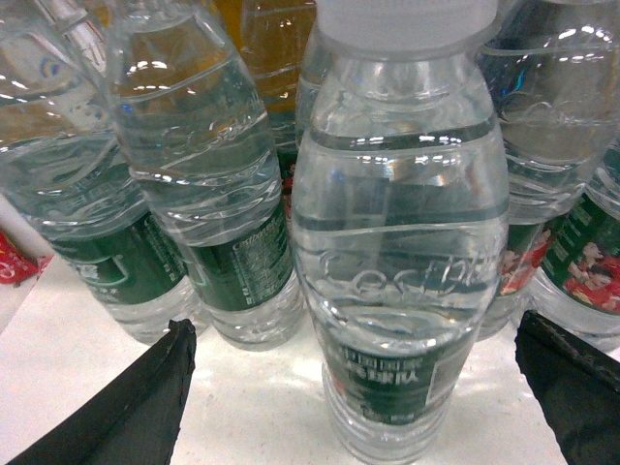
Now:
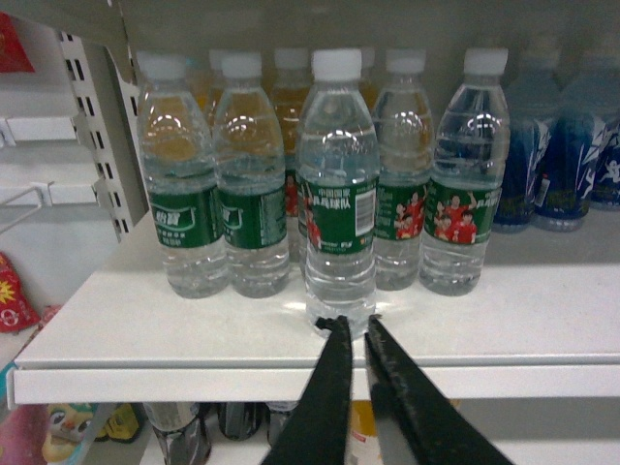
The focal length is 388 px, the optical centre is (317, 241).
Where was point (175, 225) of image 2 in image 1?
[96, 279]
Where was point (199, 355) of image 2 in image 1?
out of view
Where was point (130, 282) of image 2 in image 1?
[80, 307]
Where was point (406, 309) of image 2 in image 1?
[490, 389]
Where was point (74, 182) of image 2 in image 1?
hidden
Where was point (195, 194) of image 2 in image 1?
[113, 235]
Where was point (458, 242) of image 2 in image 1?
[611, 312]
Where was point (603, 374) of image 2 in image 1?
out of view
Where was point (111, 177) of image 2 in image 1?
hidden
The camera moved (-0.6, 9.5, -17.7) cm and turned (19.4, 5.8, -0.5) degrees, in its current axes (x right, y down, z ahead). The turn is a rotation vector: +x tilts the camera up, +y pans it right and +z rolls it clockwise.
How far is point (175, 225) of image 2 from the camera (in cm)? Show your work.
Same point in image 1: (96, 279)
Lens distortion: small
With the camera's turn undone = (96, 279) rotated by (-19.4, -5.8, 0.5) degrees = (13, 428)
Disparity in y = 428 − 225 = 203 px
Pixels from centre = 428 − 241 = 187 px
Depth = (focal length × move down − pixels from centre × move ahead) / disparity = (388 × 9.5 − 187 × (-17.7)) / 203 = (3686 − (-3309.9)) / 203 = 6995.9 / 203 = 34.5 cm
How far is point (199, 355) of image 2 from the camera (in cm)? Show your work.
Same point in image 1: out of view, so can't triangulate
Estimated depth ≈ 32.3 cm
